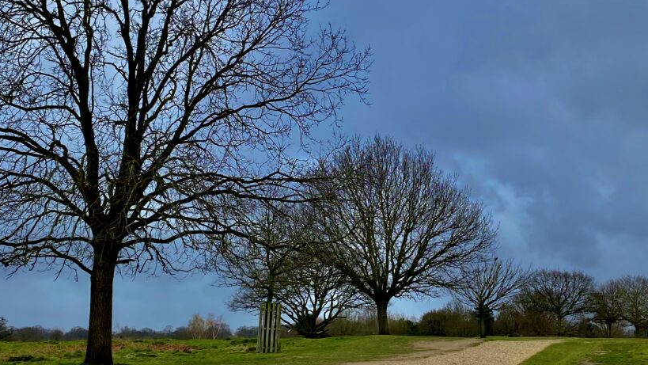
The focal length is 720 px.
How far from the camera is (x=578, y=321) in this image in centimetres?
6551

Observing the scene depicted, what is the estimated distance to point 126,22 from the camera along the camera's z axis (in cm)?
2197

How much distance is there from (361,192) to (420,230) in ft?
20.8

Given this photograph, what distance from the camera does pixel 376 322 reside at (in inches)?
2211

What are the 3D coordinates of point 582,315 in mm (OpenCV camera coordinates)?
(24322, 12550, 66457)

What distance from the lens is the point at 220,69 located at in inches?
855

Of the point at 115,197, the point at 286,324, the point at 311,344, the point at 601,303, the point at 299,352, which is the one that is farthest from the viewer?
the point at 601,303

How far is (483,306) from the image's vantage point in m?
54.4

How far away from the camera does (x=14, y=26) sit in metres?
20.8

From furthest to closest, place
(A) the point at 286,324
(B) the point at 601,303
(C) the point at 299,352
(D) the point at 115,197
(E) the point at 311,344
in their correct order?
(B) the point at 601,303 → (A) the point at 286,324 → (E) the point at 311,344 → (C) the point at 299,352 → (D) the point at 115,197

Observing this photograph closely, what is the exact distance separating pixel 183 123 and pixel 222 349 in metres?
15.5

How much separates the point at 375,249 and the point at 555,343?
12.7 meters

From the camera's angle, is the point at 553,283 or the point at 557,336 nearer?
the point at 557,336

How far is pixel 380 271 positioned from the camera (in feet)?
152

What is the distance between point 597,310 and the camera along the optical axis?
65.8 metres

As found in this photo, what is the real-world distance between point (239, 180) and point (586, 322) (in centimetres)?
5300

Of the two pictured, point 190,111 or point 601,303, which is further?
point 601,303

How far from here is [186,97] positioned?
2190 cm

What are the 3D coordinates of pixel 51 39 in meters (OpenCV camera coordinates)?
(-7.62, -4.06, 21.43)

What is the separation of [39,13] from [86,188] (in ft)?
18.0

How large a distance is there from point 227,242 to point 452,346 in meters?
18.7

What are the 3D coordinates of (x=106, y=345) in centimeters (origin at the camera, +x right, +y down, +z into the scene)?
(-603, 456, 2184)

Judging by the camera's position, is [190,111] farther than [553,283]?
No
